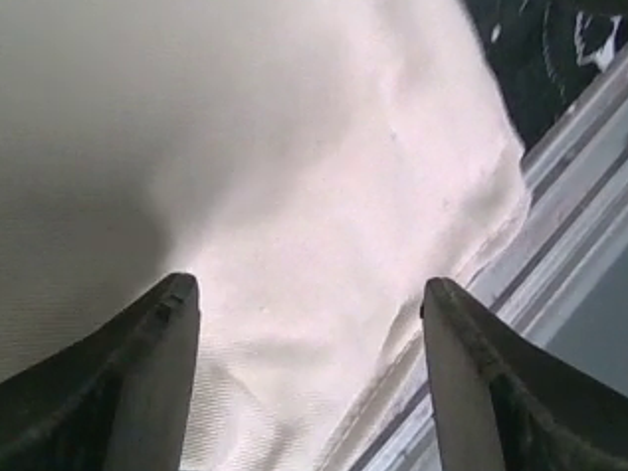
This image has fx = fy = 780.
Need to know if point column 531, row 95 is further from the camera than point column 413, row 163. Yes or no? Yes
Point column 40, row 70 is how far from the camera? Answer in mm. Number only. 133
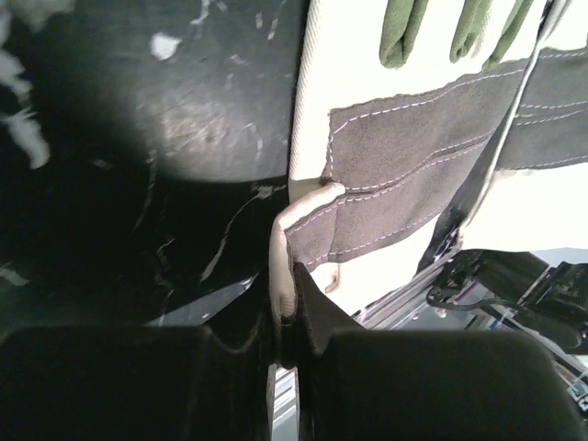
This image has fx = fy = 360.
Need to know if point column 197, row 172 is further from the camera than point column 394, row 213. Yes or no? No
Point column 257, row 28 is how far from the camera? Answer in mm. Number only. 87
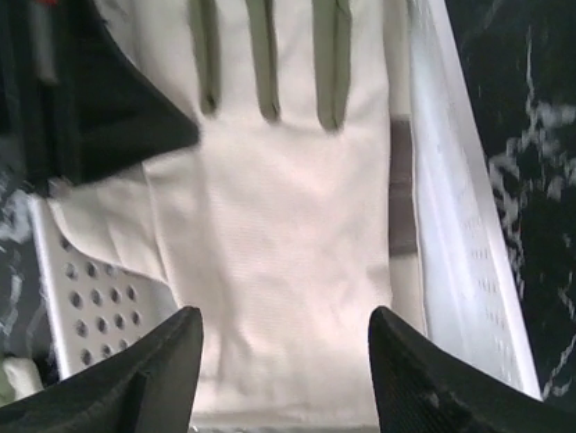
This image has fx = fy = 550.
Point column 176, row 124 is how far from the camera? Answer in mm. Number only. 281
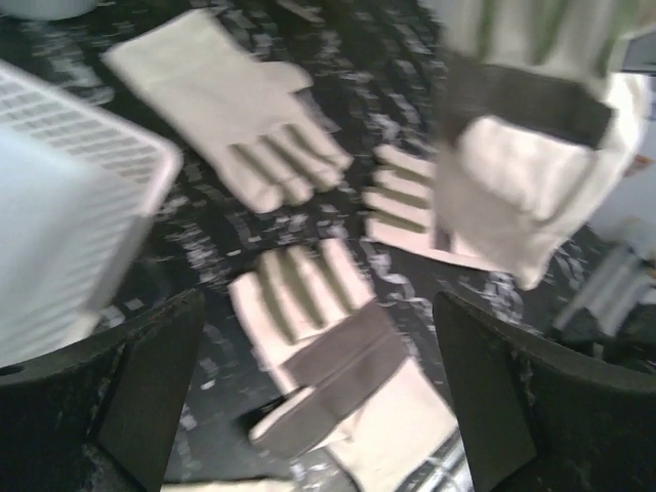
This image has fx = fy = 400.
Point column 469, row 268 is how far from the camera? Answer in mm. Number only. 518
